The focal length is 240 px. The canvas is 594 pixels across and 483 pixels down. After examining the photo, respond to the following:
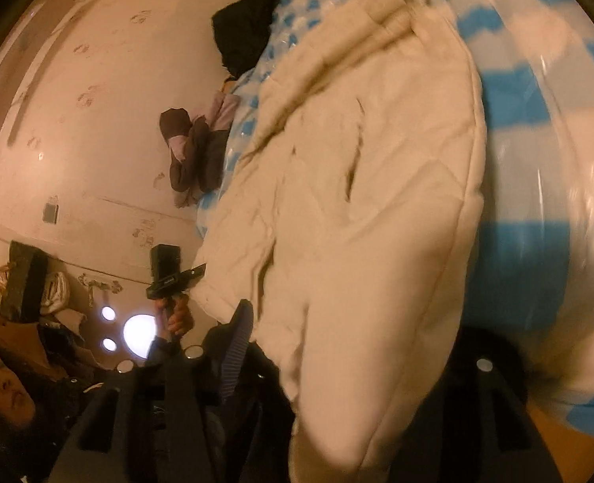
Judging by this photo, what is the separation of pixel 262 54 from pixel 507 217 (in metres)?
1.014

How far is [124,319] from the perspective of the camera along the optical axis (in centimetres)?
85.2

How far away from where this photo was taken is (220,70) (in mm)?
875

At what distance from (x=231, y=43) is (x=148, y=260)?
98.6cm

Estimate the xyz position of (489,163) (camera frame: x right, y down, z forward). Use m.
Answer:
(0.106, -0.044, 0.099)

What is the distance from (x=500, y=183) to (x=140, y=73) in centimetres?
124.4

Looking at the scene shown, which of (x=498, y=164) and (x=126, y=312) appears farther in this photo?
(x=126, y=312)

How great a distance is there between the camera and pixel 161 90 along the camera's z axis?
0.781 meters

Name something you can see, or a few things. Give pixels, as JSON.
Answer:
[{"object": "black camera-topped grip", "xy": [169, 273]}, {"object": "dark garment", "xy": [244, 32]}, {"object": "coat", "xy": [363, 202]}]

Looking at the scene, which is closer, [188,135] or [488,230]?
[488,230]

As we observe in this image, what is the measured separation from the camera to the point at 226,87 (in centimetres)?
85.7

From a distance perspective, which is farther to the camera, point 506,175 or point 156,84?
point 156,84

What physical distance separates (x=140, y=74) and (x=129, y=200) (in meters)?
0.578

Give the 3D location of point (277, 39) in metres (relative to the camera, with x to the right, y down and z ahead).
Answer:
(-0.076, -0.723, 0.649)

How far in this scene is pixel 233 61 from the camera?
2.613 ft

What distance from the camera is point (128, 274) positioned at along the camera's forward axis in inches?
33.00

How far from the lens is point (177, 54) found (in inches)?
30.17

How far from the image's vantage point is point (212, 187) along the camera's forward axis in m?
0.659
